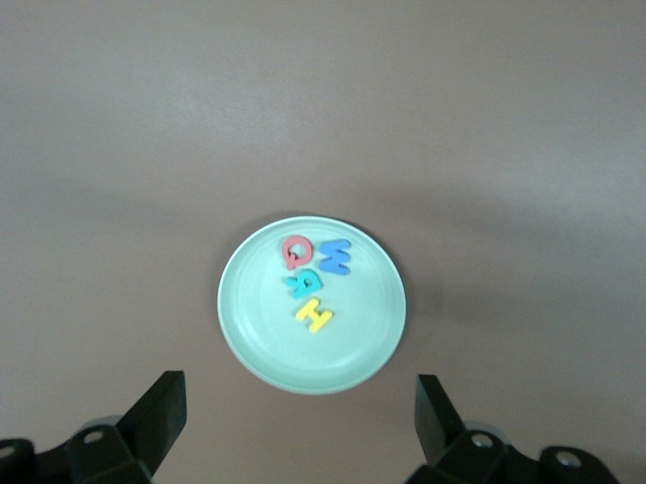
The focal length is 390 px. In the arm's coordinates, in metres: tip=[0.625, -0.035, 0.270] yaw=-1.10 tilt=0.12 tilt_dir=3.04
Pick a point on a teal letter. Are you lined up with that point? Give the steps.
Teal letter: at (303, 284)
Going straight down, the gripper lands at: (331, 259)
Gap right in the picture ≈ -0.031 m
Gap up in the picture ≈ -0.028 m
Picture right, in the arm's axes = (cos(yaw), sin(yaw)) = (cos(-1.10), sin(-1.10)) = (0.454, -0.891)
Picture up, in the arm's axes = (-sin(yaw), cos(yaw)) = (0.891, 0.454)
Move = gap right × picture right + gap up × picture up = -0.031 × (0.454, -0.891) + (-0.028) × (0.891, 0.454) = (-0.039, 0.015) m
Target = tip + move = (0.625, -0.035) + (-0.039, 0.015) = (0.586, -0.020) m
Length of the move = √((-0.039)² + 0.015²) = 0.042 m
Lined up (within 0.02 m)? 0.042 ≥ 0.02, so no
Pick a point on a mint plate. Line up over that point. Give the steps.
Mint plate: at (348, 358)
Going straight down, the gripper lands at: (331, 259)
Gap right in the picture ≈ 0.018 m
Gap up in the picture ≈ -0.116 m
Picture right, in the arm's axes = (cos(yaw), sin(yaw)) = (cos(-1.10), sin(-1.10)) = (0.454, -0.891)
Picture up, in the arm's axes = (-sin(yaw), cos(yaw)) = (0.891, 0.454)
Move = gap right × picture right + gap up × picture up = 0.018 × (0.454, -0.891) + (-0.116) × (0.891, 0.454) = (-0.095, -0.069) m
Target = tip + move = (0.625, -0.035) + (-0.095, -0.069) = (0.530, -0.104) m
Length of the move = √((-0.095)² + (-0.069)²) = 0.117 m
Lined up to begin with (within 0.02 m)? 0.117 ≥ 0.02, so no
